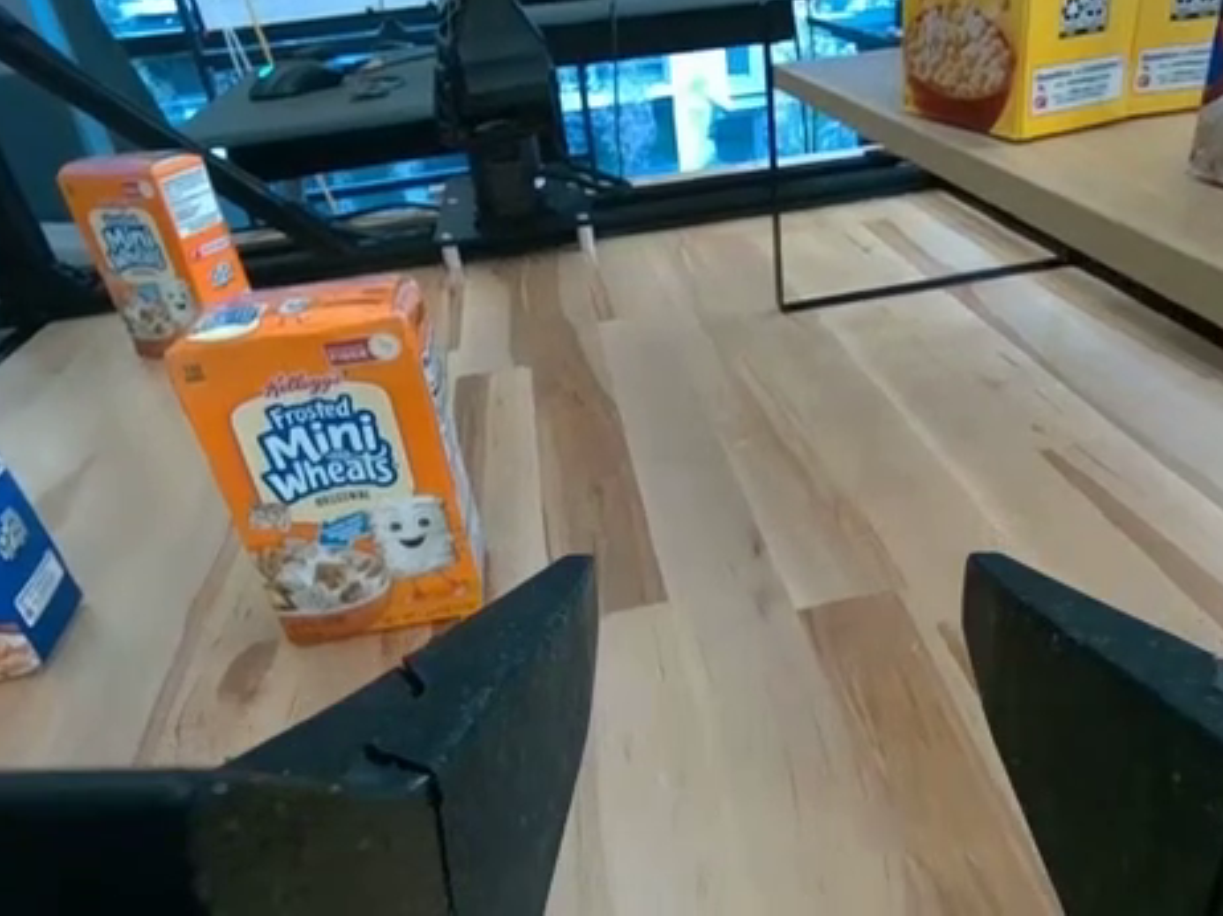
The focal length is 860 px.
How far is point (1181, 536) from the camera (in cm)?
33.2
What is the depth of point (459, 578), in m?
0.320
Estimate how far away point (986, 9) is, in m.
0.272
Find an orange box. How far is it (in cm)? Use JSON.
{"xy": [337, 454], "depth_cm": 28.4}
